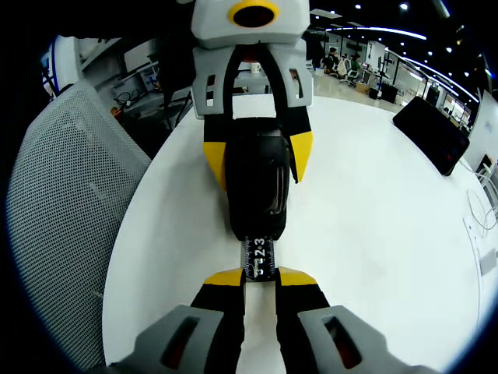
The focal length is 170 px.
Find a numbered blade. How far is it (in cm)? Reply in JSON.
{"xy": [260, 257], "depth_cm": 12.2}
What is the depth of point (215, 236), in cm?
14.7
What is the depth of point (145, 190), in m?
0.190
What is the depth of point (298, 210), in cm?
16.3
